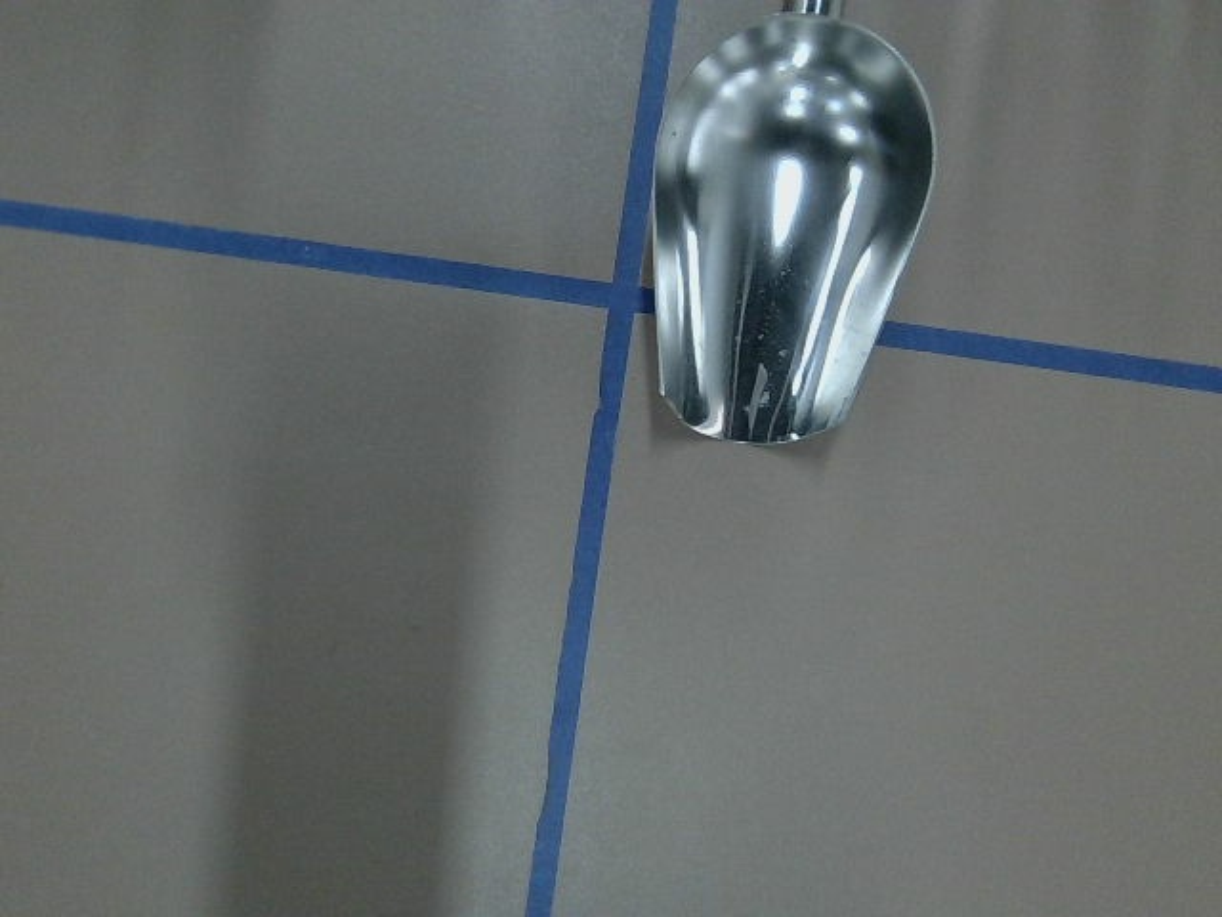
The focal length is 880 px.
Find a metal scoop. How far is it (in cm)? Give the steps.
Pixel: (791, 232)
Edges: (651, 209), (917, 233)
Apparent size = √((917 - 651)² + (233 - 209)²) = 267 px
Actual size ≈ 9.5 cm
Distance = focal length × actual size / apparent size = 880 × 9.5 / 267 = 31.3 cm
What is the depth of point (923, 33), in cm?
34.6
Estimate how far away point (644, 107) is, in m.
0.344
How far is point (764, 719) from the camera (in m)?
0.346
